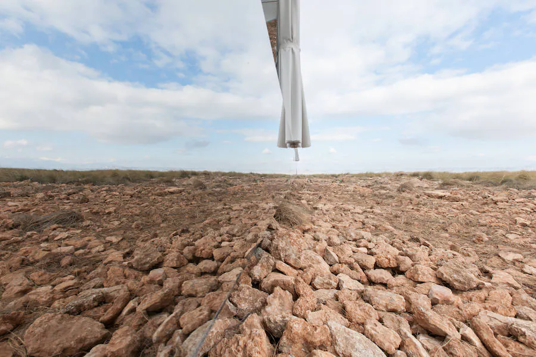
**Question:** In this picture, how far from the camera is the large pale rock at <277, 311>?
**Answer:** Roughly 92.6 centimeters.

